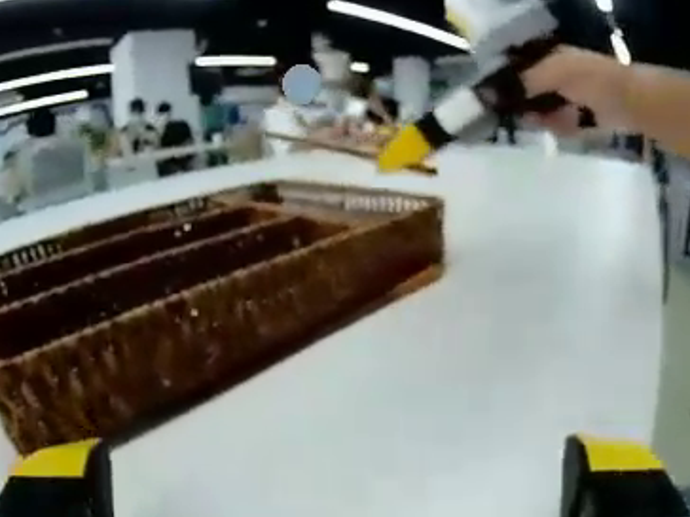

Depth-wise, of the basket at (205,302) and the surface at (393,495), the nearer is the surface at (393,495).
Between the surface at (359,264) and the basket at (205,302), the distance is 11 cm.
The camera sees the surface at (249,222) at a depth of 38 cm.
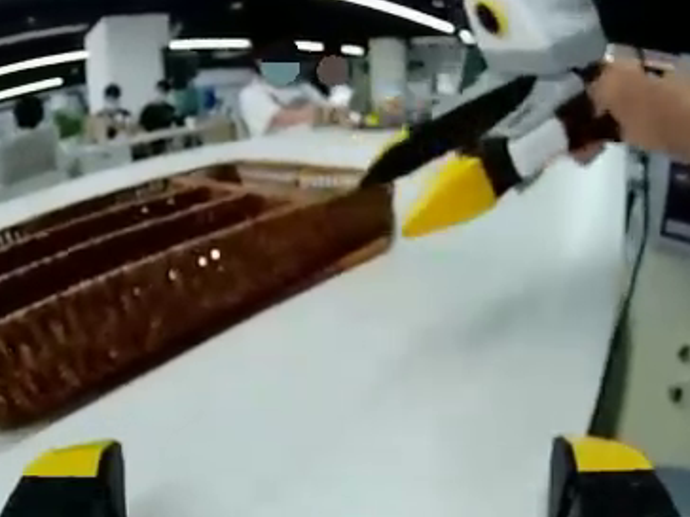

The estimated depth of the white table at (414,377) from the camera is 17 cm.
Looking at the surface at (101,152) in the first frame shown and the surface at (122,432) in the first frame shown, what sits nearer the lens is the surface at (122,432) in the first frame shown.
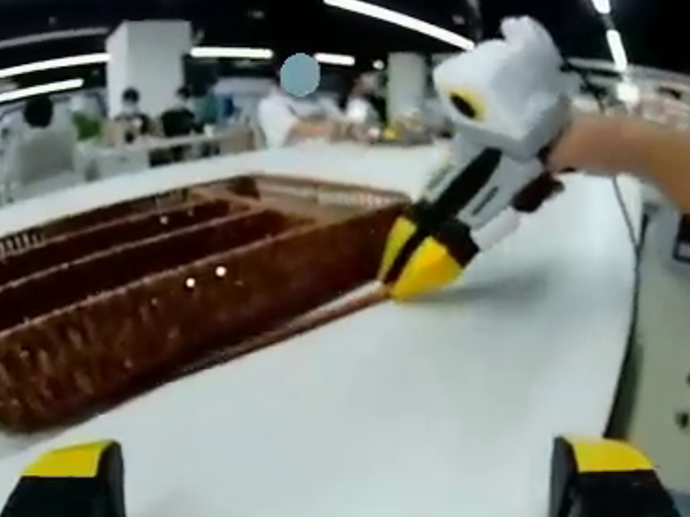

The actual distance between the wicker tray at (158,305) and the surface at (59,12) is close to 487 cm.
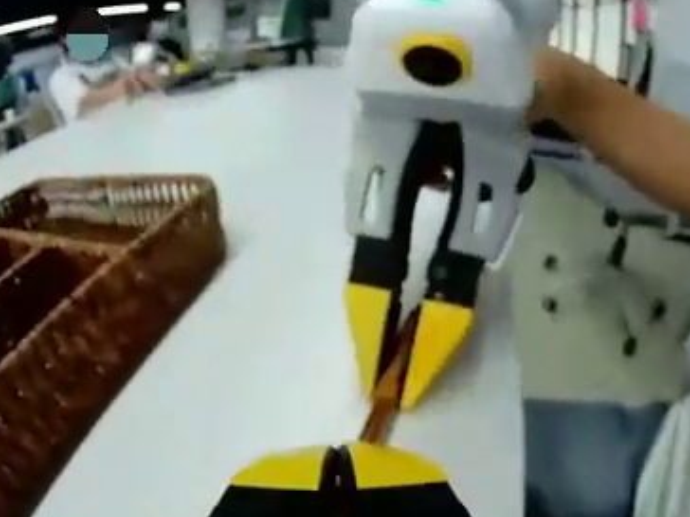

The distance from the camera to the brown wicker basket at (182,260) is 22 cm.
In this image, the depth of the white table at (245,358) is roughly 19 cm.
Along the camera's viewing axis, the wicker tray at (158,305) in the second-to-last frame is 18 cm out.
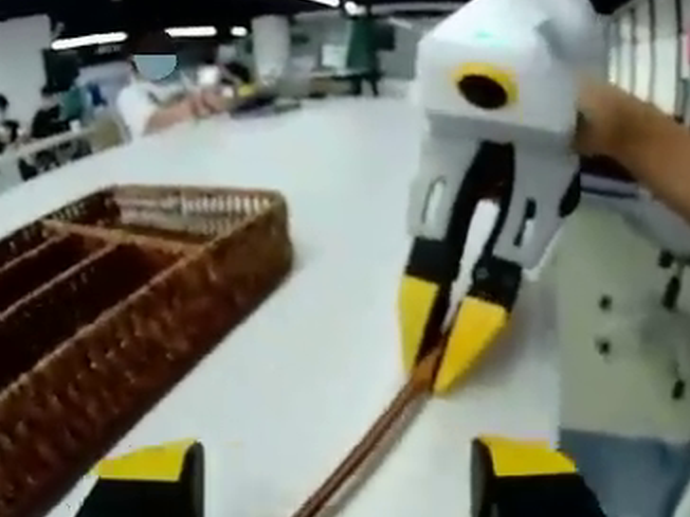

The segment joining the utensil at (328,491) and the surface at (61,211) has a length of 38 cm.
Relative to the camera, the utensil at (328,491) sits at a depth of 13 cm.
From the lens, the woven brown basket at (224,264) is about 23 cm away.
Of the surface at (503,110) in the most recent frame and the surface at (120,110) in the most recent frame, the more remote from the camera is the surface at (120,110) in the most recent frame.
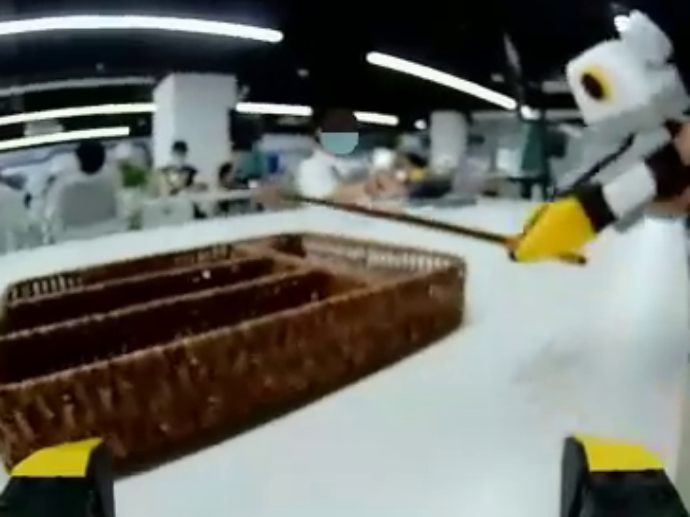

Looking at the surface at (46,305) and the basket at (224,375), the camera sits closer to the basket at (224,375).
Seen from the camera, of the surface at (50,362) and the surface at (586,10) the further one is the surface at (586,10).
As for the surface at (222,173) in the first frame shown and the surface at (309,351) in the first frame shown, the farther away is the surface at (222,173) in the first frame shown.
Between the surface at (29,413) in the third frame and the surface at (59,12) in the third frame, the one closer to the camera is the surface at (29,413) in the third frame.
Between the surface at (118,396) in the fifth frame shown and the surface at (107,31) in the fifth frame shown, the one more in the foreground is the surface at (118,396) in the fifth frame shown.
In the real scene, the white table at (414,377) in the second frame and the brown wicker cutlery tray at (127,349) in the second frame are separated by 14 cm, point to point.
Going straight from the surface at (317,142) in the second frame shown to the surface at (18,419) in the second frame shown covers 97 cm.
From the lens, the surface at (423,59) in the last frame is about 416 cm away.
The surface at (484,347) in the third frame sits 21 cm from the camera.
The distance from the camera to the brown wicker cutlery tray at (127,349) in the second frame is 18 cm.
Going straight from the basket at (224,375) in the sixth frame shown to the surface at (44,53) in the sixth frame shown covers 478 cm.
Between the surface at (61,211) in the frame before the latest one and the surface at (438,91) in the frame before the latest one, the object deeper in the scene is the surface at (61,211) in the frame before the latest one.
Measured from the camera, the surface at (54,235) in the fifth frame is 30 cm away.
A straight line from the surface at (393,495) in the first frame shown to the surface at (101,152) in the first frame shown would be 321 cm long.
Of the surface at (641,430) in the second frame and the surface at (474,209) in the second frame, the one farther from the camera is the surface at (641,430) in the second frame.
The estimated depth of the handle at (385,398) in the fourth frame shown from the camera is 16 cm.
